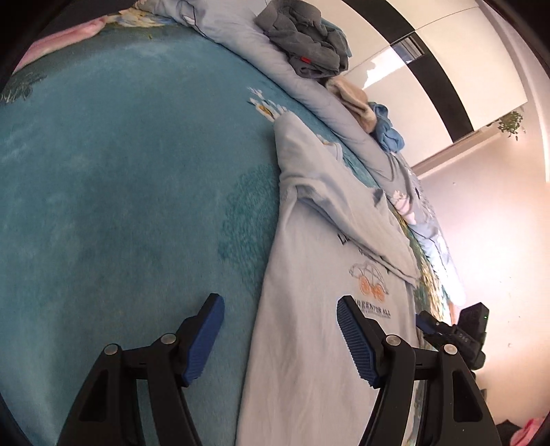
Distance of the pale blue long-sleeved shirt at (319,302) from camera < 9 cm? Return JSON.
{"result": false}
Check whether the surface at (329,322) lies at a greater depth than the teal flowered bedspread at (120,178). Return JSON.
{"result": true}
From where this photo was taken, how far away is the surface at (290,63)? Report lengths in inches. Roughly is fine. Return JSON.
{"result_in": 13}
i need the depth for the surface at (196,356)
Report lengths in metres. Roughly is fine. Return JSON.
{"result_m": 0.07}
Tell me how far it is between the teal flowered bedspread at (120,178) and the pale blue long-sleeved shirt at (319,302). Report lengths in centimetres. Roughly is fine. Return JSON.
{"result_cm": 18}
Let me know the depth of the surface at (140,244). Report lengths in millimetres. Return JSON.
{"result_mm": 102}
